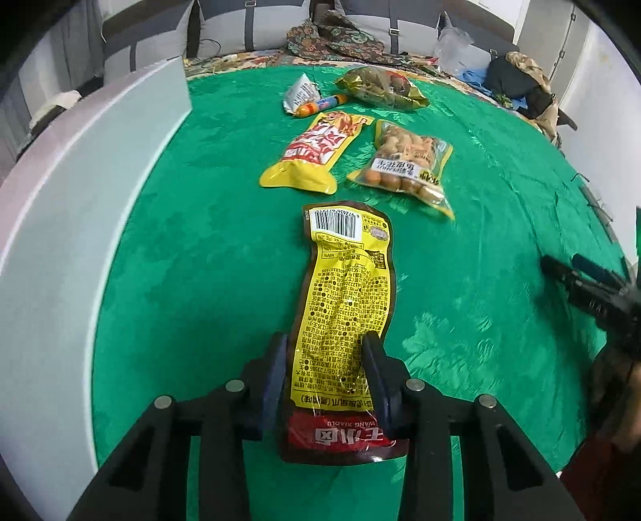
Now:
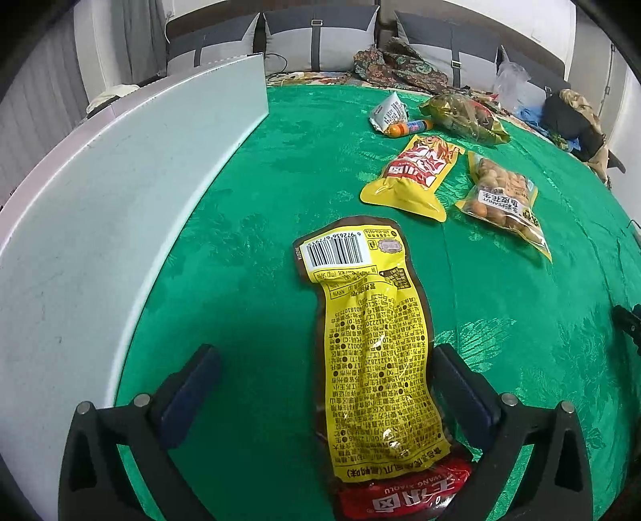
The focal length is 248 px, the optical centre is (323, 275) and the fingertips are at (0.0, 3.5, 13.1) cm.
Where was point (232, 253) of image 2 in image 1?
[161, 250]
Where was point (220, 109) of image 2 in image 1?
[140, 123]
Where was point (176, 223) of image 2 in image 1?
[116, 232]
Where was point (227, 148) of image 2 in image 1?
[152, 155]
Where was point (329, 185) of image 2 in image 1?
[236, 176]
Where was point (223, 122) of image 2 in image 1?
[145, 133]
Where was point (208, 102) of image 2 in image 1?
[128, 121]
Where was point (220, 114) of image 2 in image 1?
[141, 127]
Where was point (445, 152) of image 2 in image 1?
[348, 125]
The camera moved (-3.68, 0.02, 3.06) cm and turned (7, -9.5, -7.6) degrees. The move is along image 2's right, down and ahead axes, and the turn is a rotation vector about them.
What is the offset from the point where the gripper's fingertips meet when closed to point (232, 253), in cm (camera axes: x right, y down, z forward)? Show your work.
Match in image 1: (161, 250)
Lens distortion: too large to triangulate
Estimated depth ≈ 14.6 cm
Right of the camera ≈ -5.6 cm
Down from the camera ≈ -1.4 cm
From the fingertips = (right, down, depth) - fingertips = (-5.6, -1.4, 14.6) - (0.0, 3.5, 13.1) = (-5.6, -4.9, 1.5) cm
Between the fingers? no
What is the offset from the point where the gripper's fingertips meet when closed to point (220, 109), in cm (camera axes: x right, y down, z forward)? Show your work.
Match in image 1: (140, 123)
Lens distortion: too large to triangulate
Estimated depth ≈ 17.4 cm
Right of the camera ≈ -9.5 cm
Down from the camera ≈ -15.2 cm
From the fingertips = (right, down, depth) - fingertips = (-9.5, -15.2, 17.4) - (0.0, 3.5, 13.1) = (-9.5, -18.7, 4.3) cm
Between the fingers? no
